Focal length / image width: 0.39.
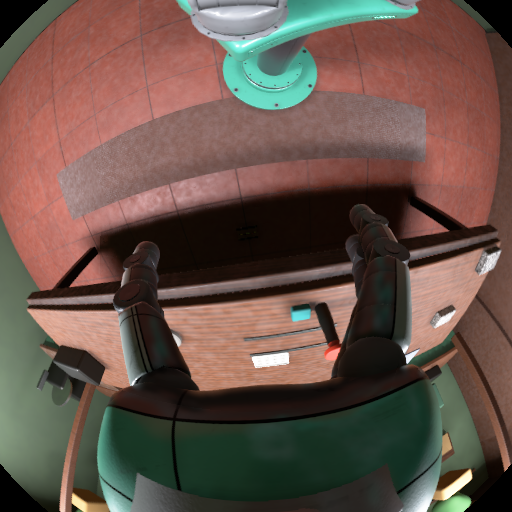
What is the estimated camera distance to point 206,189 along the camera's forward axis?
1199mm

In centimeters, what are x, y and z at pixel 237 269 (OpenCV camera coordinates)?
(-5.9, 4.3, 62.7)

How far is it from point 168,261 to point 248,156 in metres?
1.00

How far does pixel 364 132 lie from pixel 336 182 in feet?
1.36

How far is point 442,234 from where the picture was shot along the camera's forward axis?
595 millimetres

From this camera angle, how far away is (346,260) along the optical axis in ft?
1.89

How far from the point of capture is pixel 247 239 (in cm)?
141.4

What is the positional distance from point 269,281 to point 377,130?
126.0 centimetres

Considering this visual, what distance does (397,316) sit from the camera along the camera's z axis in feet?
0.14

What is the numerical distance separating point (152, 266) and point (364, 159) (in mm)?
1437

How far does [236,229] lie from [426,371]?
2.71 meters

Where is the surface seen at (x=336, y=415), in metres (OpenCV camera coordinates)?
(0.013, 0.026, 0.023)

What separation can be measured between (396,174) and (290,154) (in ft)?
2.79

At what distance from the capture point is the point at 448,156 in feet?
3.28

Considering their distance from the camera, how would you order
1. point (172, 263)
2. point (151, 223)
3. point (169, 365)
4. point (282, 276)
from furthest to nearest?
point (172, 263) > point (151, 223) > point (282, 276) > point (169, 365)

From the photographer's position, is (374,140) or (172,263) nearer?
(374,140)

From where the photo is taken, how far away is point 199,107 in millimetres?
898

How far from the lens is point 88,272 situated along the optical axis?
152.0cm

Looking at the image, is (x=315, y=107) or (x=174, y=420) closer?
(x=174, y=420)

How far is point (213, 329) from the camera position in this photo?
2.080 feet

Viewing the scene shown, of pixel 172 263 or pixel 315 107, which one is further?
pixel 172 263

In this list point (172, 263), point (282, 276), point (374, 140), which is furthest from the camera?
point (172, 263)

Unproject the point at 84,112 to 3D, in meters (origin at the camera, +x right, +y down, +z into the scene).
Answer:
(-1.227, -1.026, 0.762)
